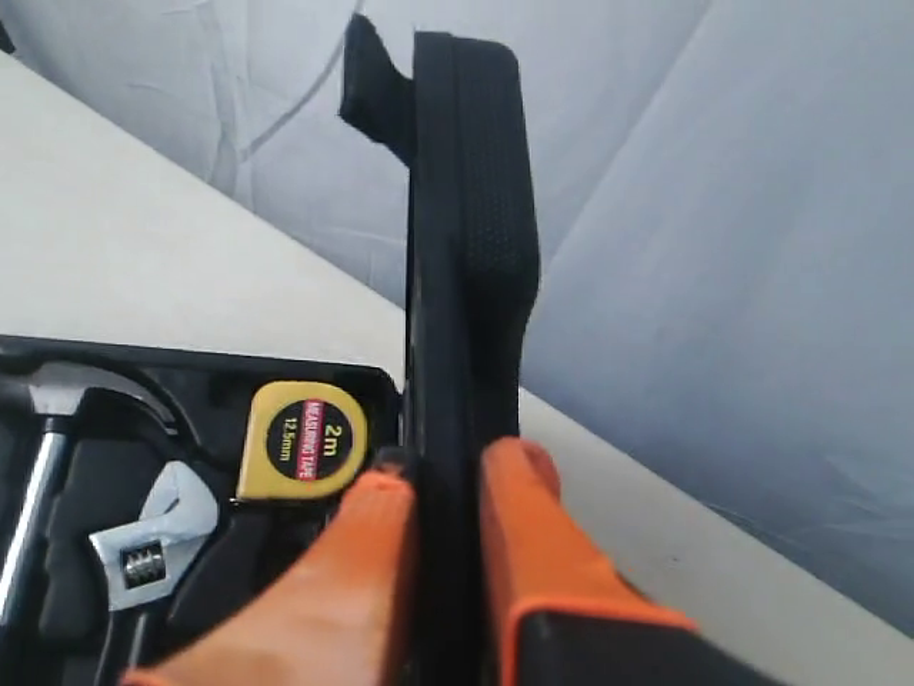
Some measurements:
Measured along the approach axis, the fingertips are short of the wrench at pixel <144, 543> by 144mm.
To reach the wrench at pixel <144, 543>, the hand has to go left.
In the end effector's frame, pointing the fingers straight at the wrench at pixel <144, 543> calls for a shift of 127mm left and 121mm down.
